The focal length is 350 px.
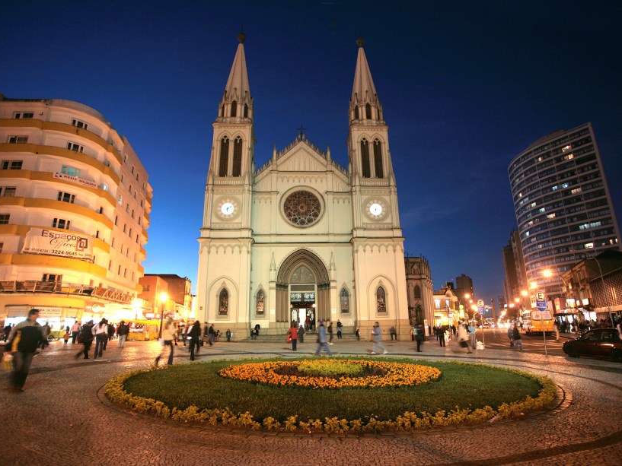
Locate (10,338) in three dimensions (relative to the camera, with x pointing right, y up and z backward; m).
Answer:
(-6.69, -2.36, -7.98)

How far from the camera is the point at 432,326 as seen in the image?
56307 mm

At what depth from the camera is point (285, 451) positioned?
4.73m

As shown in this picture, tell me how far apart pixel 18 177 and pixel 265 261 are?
75.9ft

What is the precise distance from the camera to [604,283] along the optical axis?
1650 inches

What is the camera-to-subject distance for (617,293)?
1524 inches

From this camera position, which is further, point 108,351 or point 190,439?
point 108,351

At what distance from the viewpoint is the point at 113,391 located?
25.0 feet

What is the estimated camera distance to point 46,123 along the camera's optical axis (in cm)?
3357

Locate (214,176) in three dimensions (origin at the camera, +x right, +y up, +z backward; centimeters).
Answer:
(-1020, 596, -3755)

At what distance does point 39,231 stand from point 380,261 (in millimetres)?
31113

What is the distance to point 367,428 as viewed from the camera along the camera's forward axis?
17.8 feet

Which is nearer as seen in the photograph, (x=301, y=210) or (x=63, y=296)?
(x=63, y=296)

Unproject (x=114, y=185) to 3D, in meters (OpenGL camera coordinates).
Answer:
(-21.50, 5.17, -39.11)

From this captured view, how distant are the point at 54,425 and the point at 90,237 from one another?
107 feet

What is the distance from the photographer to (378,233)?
3654cm

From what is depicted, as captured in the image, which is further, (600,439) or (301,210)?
(301,210)

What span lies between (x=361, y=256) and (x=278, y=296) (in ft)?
30.8

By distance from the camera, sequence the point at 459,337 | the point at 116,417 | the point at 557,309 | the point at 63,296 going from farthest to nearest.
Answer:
the point at 557,309 > the point at 63,296 > the point at 459,337 > the point at 116,417

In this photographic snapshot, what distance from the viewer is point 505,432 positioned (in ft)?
17.5

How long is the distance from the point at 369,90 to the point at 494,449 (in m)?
43.8

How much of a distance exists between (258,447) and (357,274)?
30947 mm

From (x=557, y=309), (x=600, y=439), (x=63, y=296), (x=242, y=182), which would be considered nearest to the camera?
(x=600, y=439)
